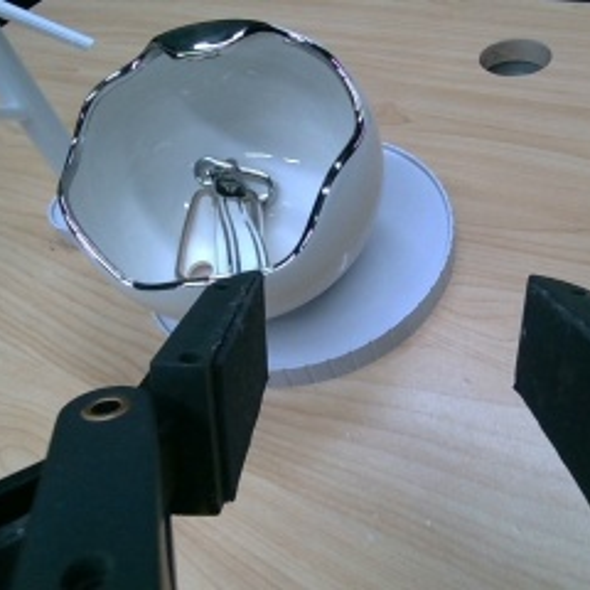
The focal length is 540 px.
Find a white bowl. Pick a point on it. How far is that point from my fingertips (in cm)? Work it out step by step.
Where the fingertips would meet: at (392, 325), depth ≈ 11.2 cm
White bowl: at (220, 185), depth ≈ 26.9 cm
Forward = object depth - fingertip depth = 26.9 - 11.2 = 15.7 cm
Right of the fingertips ≈ -7.4 cm
Down from the fingertips ≈ -6.1 cm
Straight-line distance = √(forward² + right² + down²) = √(15.7² + (-7.4)² + (-6.1)²) = 18.4 cm
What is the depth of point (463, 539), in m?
0.196
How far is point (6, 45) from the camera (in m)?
0.262
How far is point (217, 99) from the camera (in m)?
0.268
